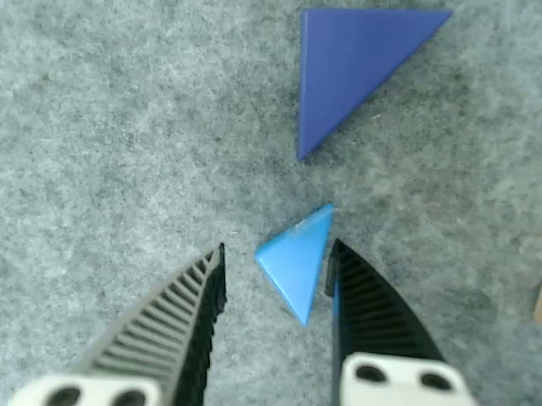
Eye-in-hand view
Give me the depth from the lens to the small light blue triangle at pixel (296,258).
Roughly 14.1 centimeters from the viewpoint.
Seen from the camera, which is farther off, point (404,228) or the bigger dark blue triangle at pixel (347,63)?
Point (404,228) is the farther one.
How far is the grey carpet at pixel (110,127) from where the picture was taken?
About 14.0 centimeters from the camera.
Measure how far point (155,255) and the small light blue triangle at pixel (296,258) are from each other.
Approximately 5.5 centimeters.
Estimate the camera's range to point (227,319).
Somewhere near 15.5 centimeters.
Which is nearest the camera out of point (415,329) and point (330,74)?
It's point (415,329).
